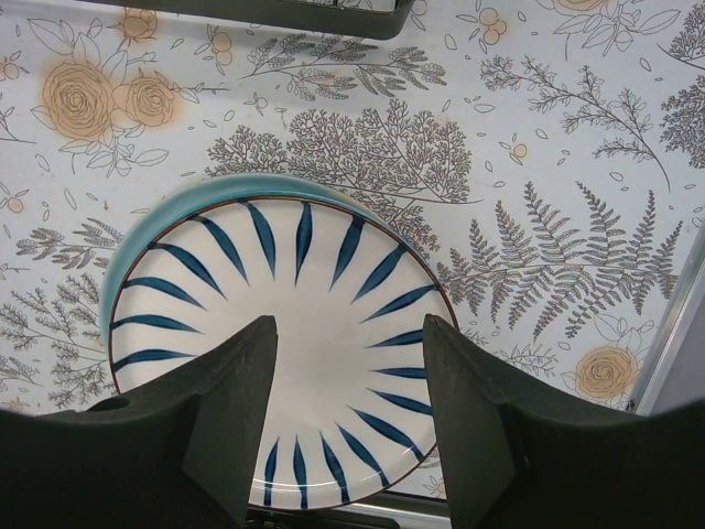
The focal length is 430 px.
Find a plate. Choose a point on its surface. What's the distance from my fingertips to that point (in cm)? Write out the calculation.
Where the fingertips would meet: pixel (348, 325), depth ≈ 14.9 cm
Plate: pixel (304, 258), depth ≈ 23.7 cm
Forward = object depth − fingertip depth = 23.7 − 14.9 = 8.8 cm
Right of the fingertips ≈ -2.5 cm
Down from the fingertips ≈ -2.5 cm
Straight-line distance = √(forward² + right² + down²) = √(8.8² + (-2.5)² + (-2.5)²) = 9.5 cm
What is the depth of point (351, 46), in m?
0.231
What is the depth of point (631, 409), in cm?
30.6
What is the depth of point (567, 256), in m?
0.263
